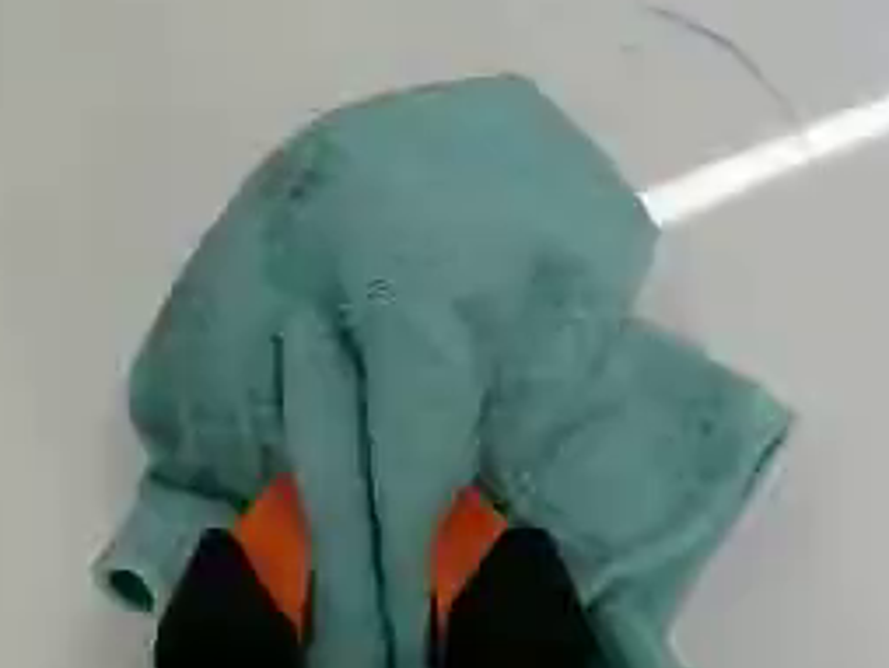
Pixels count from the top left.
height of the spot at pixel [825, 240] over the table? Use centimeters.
0 centimetres
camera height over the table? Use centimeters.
21 centimetres
